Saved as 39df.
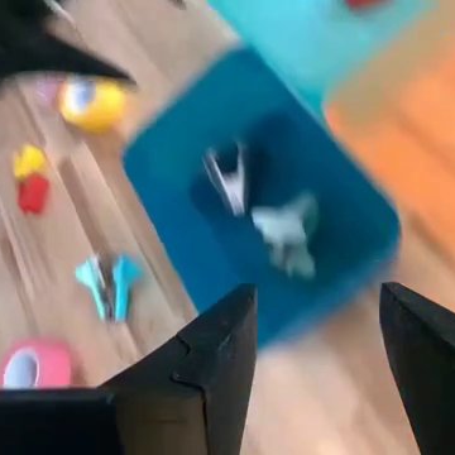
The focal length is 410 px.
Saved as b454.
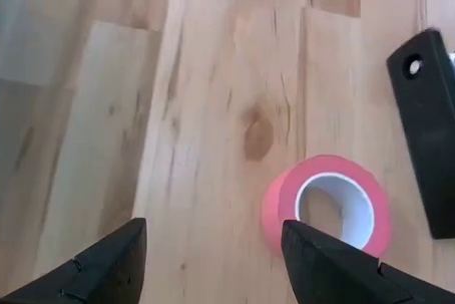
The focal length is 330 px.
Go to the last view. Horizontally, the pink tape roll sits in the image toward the right.
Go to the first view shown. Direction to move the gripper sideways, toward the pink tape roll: left.
